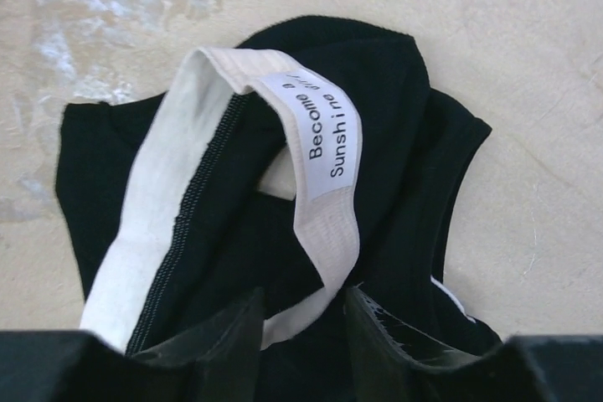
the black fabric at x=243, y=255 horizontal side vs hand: left
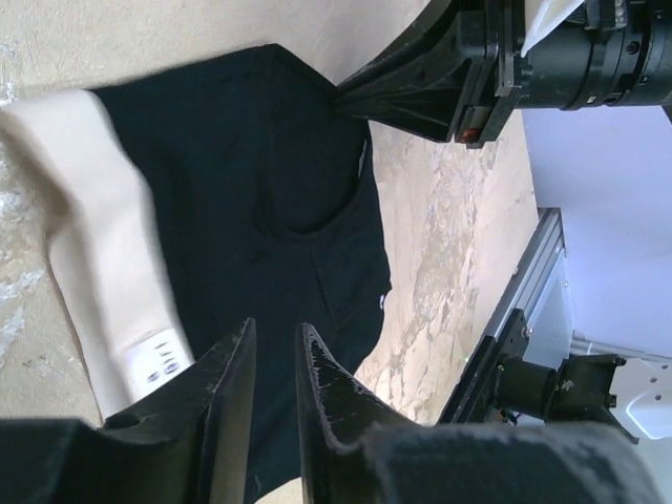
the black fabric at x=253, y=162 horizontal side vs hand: left
